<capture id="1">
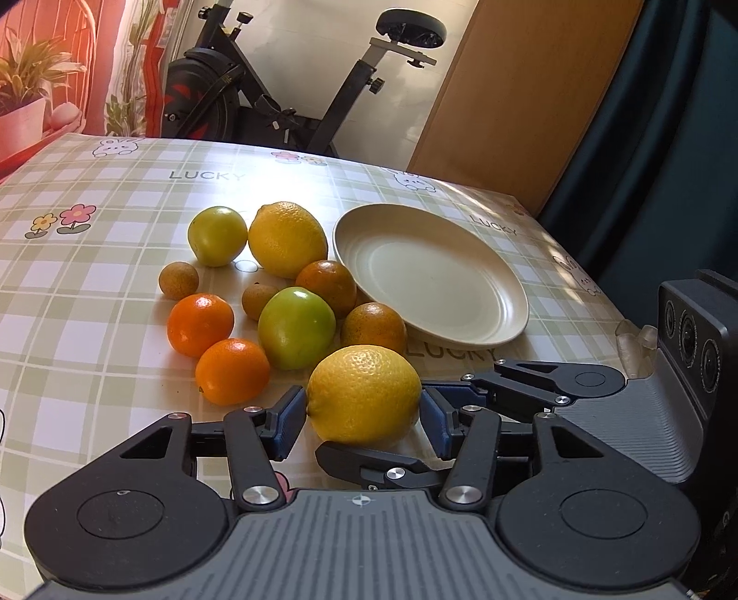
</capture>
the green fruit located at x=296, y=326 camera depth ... 18.9 cm
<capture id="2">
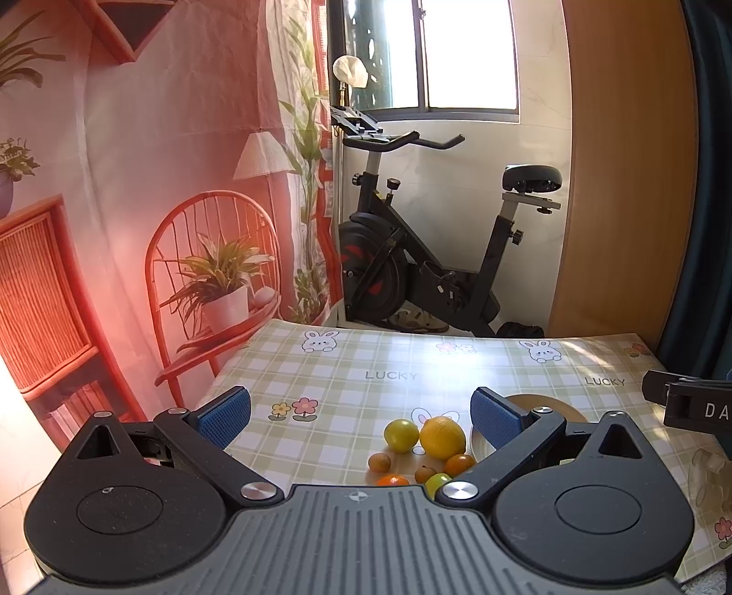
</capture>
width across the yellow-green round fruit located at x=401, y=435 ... 4.7 cm
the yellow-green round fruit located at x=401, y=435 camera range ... 42.2 cm
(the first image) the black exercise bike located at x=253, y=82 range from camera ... 91.1 cm
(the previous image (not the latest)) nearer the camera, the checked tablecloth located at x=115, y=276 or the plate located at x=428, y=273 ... the checked tablecloth
